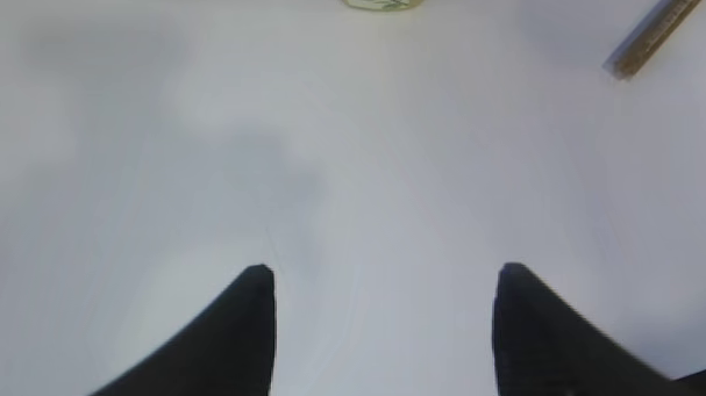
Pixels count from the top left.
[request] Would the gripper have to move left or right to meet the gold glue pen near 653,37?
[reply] Right
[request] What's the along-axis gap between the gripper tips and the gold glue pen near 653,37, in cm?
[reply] Approximately 24.8 centimeters
